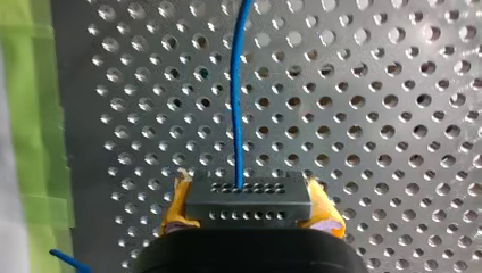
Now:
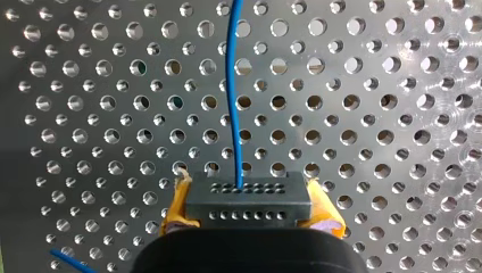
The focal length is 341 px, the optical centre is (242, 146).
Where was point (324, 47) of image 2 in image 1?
[369, 17]
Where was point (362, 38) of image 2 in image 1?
[404, 8]
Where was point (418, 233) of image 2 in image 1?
[451, 189]
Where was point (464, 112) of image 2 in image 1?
out of view
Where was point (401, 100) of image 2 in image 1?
[440, 66]
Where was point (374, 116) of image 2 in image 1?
[414, 81]
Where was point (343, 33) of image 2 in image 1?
[387, 4]
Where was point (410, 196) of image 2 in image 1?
[445, 154]
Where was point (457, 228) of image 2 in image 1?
out of view
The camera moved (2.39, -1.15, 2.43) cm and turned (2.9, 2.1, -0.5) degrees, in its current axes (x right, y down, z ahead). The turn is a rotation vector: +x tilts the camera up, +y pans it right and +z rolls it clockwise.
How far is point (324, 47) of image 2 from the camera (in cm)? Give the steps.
Same point in image 1: (369, 17)
Lens distortion: small
Corrected for the turn = (369, 17) rotated by (-2.9, -2.1, 0.5) degrees = (354, 39)
Shift in x = 354 - 324 = 30 px
Pixels from centre = 354 - 242 = 112 px
Depth = (focal length * move right - pixels from centre * move ahead) / shift = (341 * 2.39 - 112 * 2.43) / 30 = (814.99 - 272.16) / 30 = 542.83 / 30 = 18.1 cm
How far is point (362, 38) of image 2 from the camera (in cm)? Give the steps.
Same point in image 1: (404, 8)
Lens distortion: small
Corrected for the turn = (404, 8) rotated by (-2.9, -2.1, 0.5) degrees = (387, 31)
Shift in x = 387 - 362 = 25 px
Pixels from centre = 387 - 242 = 145 px
Depth = (focal length * move right - pixels from centre * move ahead) / shift = (341 * 2.39 - 145 * 2.43) / 25 = (814.99 - 352.35) / 25 = 462.64 / 25 = 18.5 cm
